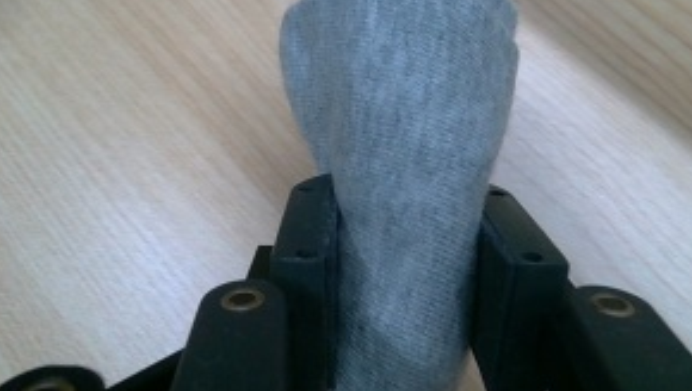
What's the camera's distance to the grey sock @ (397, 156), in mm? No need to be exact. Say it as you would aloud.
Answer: Seventy-eight millimetres.
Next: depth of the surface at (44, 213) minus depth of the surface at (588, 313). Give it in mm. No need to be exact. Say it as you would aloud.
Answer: Eighty millimetres.
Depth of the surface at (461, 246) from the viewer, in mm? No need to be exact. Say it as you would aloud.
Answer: Eighty-three millimetres.
